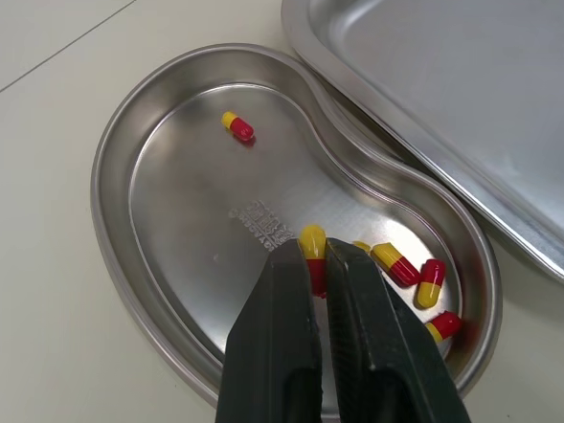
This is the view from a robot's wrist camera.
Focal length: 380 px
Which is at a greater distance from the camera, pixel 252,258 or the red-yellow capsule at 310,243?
pixel 252,258
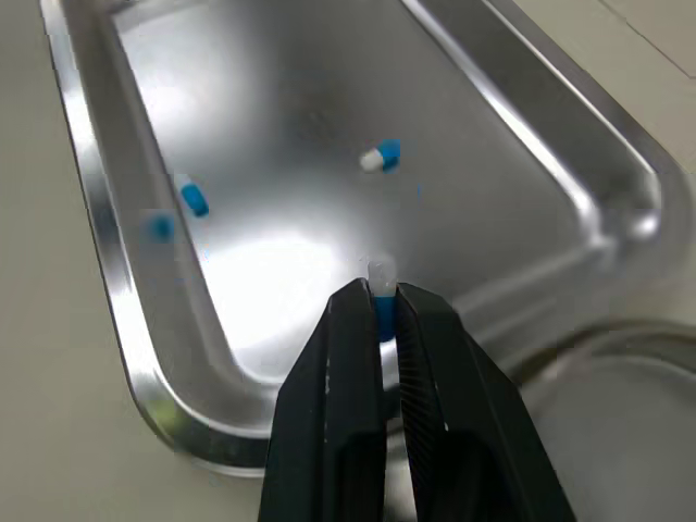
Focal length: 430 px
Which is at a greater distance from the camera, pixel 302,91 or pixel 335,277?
pixel 302,91
